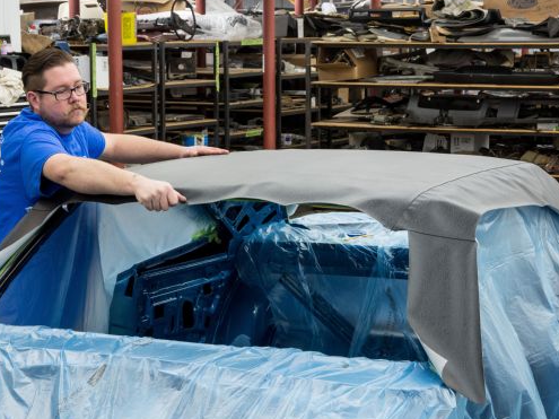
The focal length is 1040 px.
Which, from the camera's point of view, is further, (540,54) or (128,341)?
(540,54)

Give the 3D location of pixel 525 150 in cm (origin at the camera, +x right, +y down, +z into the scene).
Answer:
(236, -56, 1002)

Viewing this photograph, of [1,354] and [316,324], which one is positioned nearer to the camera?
[1,354]

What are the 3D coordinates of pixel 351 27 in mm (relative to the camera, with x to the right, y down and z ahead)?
(750, -1888, 10839)

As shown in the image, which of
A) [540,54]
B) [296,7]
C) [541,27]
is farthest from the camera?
[296,7]

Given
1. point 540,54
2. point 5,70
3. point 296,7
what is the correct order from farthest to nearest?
point 296,7
point 540,54
point 5,70

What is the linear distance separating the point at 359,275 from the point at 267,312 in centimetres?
34

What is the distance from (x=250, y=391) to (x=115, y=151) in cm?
166

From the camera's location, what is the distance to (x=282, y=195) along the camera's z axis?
2.50 metres

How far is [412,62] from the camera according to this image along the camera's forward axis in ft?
35.2

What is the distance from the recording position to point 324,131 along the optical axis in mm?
12914

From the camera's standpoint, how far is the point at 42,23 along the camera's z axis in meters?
11.2

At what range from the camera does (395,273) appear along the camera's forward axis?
10.4 feet

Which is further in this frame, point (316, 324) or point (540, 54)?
point (540, 54)

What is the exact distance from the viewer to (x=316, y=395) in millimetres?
2090

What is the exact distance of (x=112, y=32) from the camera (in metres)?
9.00

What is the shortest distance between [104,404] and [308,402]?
456mm

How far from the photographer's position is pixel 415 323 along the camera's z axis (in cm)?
223

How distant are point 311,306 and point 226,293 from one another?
33 centimetres

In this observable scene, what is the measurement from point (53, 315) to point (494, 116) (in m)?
7.55

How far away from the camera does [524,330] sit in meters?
2.69

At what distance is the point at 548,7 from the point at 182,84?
14.9 feet

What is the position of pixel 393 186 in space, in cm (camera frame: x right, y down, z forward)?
(27, -5, 247)
